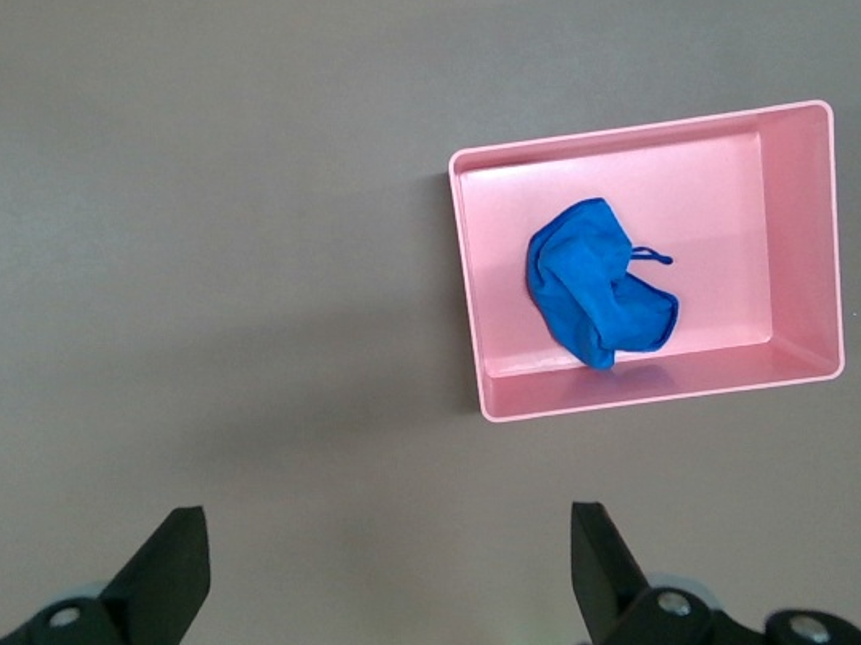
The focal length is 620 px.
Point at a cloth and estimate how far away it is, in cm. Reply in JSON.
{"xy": [597, 308], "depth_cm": 56.6}
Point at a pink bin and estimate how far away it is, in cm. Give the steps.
Position in the image: (729, 193)
Opposite edges: (466, 287), (835, 238)
Span in the image = √((835 − 466)² + (287 − 238)²) = 372 px
Physical span ≈ 33.4 cm
Depth = focal length × physical span ÷ span in the image = 620 × 33.4 ÷ 372 = 55.7 cm
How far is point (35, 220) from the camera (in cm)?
63.4
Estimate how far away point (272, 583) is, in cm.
69.0
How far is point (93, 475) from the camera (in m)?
0.676
